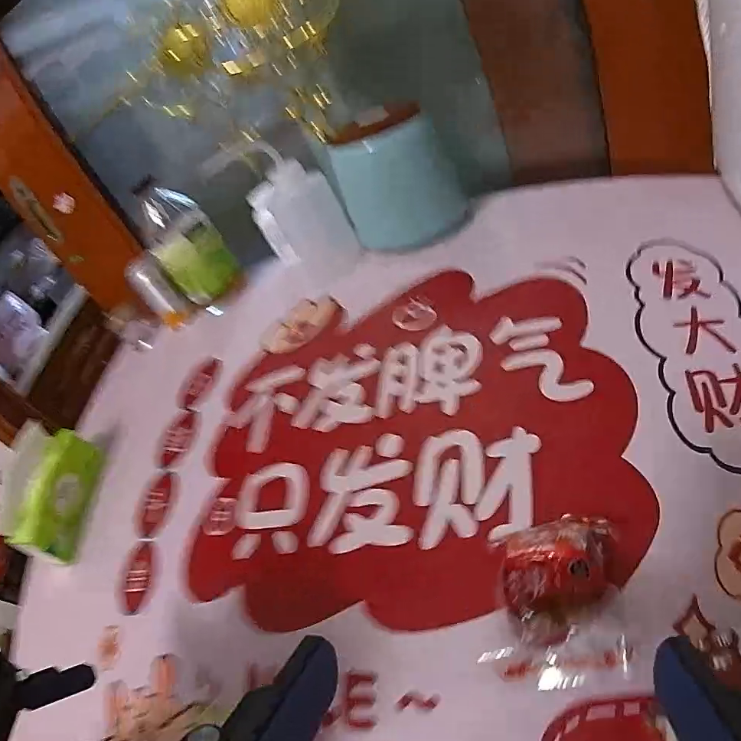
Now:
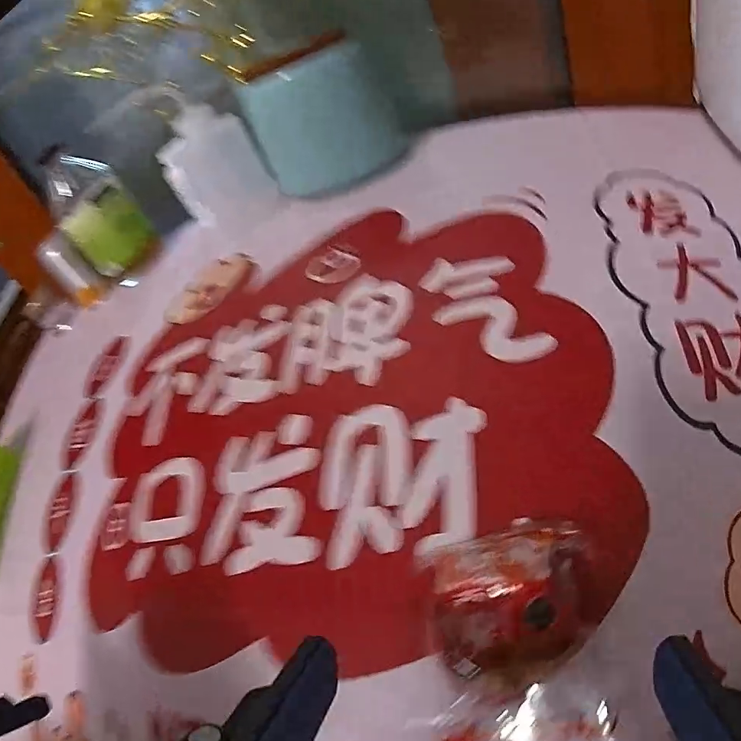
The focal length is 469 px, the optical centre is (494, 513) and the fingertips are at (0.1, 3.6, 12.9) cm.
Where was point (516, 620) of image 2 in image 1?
[562, 583]
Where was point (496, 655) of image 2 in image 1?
[548, 599]
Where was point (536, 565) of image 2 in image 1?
[577, 546]
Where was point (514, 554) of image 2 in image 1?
[561, 538]
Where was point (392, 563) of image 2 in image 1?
[470, 545]
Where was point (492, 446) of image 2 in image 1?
[545, 463]
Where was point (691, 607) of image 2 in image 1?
[689, 578]
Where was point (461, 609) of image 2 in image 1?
[522, 575]
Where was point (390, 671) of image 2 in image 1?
[467, 622]
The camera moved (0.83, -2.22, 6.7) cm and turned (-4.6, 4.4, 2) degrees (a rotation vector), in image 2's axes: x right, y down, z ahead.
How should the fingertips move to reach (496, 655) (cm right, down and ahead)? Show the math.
In image 1: (548, 599)
Lens distortion: small
With the camera's turn undone = (548, 599) rotated by (4.6, -4.4, -2) degrees = (514, 559)
Shift in y = 559 − 655 = -96 px
Pixels from centre = 559 − 513 = 46 px
Depth = (focal length × move down − pixels from centre × move ahead) ÷ shift = (469 × (-2.22) − 46 × 6.7) ÷ (-96) = (-1041.18 − 308.2) ÷ (-96) = -1349.38 ÷ (-96) = 14.1 cm
Right of the camera = (x − centre x) × depth ÷ focal length = (496 − 494) × 14.1 ÷ 469 = 0.1 cm
Down from the camera = (y − centre y) × depth ÷ focal length = (655 − 513) × 14.1 ÷ 469 = 4.3 cm
From the fingertips = (right, down, depth) − fingertips = (0.1, 4.3, 14.1) − (0.1, 3.6, 12.9) = (0.0, 0.7, 1.2) cm
Would closing now pinch that exact spot? maybe
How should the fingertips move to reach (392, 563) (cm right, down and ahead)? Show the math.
In image 1: (470, 545)
Lens distortion: small
With the camera's turn undone = (470, 545) rotated by (4.6, -4.4, -2) degrees = (434, 509)
Shift in y = 509 − 563 = -54 px
Pixels from centre = 509 − 513 = -4 px
Depth = (focal length × move down − pixels from centre × move ahead) ÷ shift = (469 × (-2.22) − (-4) × 6.7) ÷ (-54) = (-1041.18 − (-26.8)) ÷ (-54) = -1014.38 ÷ (-54) = 18.8 cm
Right of the camera ≈ -4.2 cm
Down from the camera ≈ 2.1 cm
From the fingertips = (right, down, depth) − fingertips = (-4.2, 2.1, 18.8) − (0.1, 3.6, 12.9) = (-4.3, -1.5, 5.9) cm
Would closing now pinch that exact spot? no
